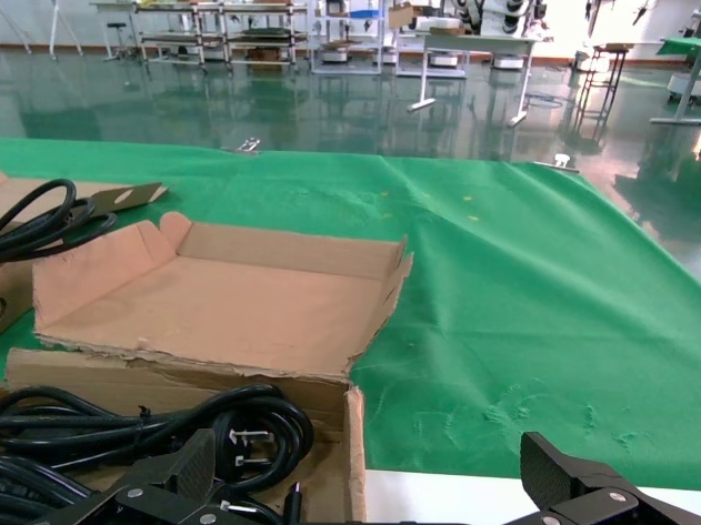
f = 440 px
Q: Give an estimate of the distance between point column 388, row 481 and point column 566, row 244. (Unit: m) Leave out the unit.
A: 0.34
Q: Which is closer to where the photo was taken from, point column 142, row 68 or point column 566, row 244?
A: point column 566, row 244
Q: Is point column 359, row 81 nearer to the point the photo was taken from than point column 388, row 481?
A: no
Q: please estimate depth for point column 307, row 140
(Unit: m) Leave out the unit.
A: 3.16
Q: How far off is point column 678, row 212 from whoever took this picture, in m? Leave out the unit.
A: 2.19
Q: Give me the depth of point column 112, row 279. (Unit: m) Leave out the unit.
A: 0.37
Q: What's the 3D distance point column 359, row 81 to point column 142, row 68, in m? Leave out the unit.
A: 2.65
